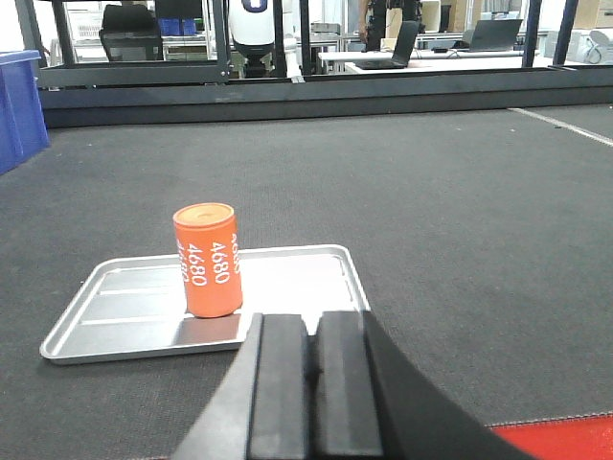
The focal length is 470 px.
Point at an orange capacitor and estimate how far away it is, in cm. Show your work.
Position in the image: (205, 225)
Opposite edges: (202, 203), (218, 316)
Size in the image = sqrt((218 - 202)^2 + (316 - 203)^2) = 114 px
Real size: about 9.2 cm
Depth = focal length * real size / size in the image = 470 * 9.2 / 114 = 37.9 cm
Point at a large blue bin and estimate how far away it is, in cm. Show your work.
Position in the image: (24, 138)
Opposite edges: (24, 51), (24, 160)
Size in the image = 160 - 51 = 109 px
Real size: about 17.9 cm
Depth = focal length * real size / size in the image = 470 * 17.9 / 109 = 77.2 cm
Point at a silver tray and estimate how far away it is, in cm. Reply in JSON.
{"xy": [126, 313], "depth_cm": 39.4}
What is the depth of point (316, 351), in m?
0.10
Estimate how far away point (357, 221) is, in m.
0.57
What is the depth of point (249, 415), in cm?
8.1
